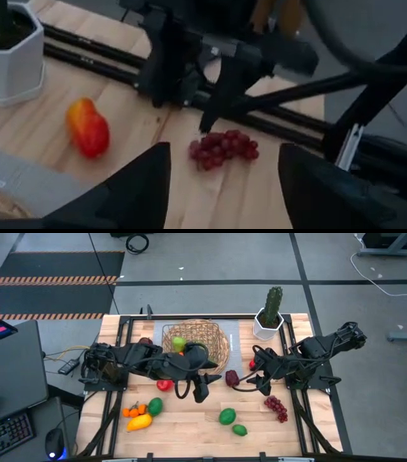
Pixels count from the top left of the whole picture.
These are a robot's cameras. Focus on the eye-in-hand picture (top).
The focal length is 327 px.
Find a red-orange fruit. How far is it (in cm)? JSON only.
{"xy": [88, 126], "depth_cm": 54.4}
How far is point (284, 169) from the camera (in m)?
0.104
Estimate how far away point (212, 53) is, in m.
0.801
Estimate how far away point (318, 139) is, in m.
0.711
